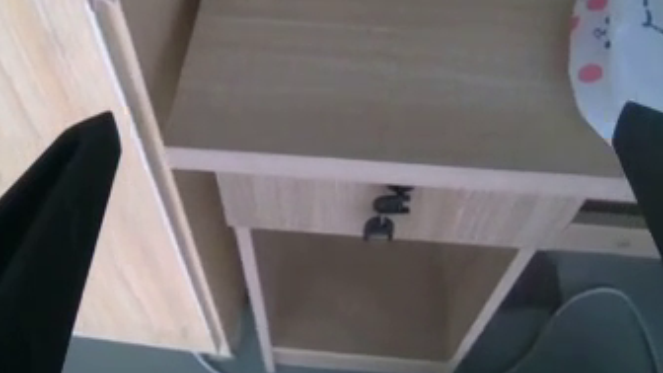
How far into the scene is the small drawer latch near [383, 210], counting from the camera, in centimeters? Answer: About 50.7 cm from the camera.
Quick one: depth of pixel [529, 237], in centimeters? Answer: About 58.6 cm.
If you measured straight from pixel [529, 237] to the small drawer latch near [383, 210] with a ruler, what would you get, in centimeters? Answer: I'd say 15.6 cm.
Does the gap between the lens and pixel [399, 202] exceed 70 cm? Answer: Nope
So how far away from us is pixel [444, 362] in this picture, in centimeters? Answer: The depth is 98.6 cm.
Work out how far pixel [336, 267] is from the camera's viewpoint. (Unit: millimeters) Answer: Approximately 1070 mm.
